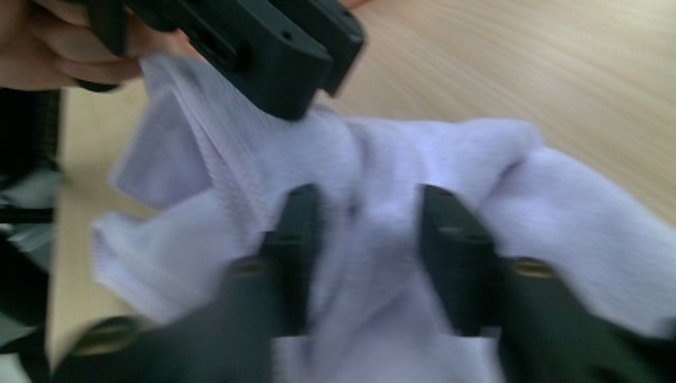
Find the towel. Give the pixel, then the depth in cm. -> (510, 184), 15.3 cm
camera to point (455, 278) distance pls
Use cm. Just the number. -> 7.4
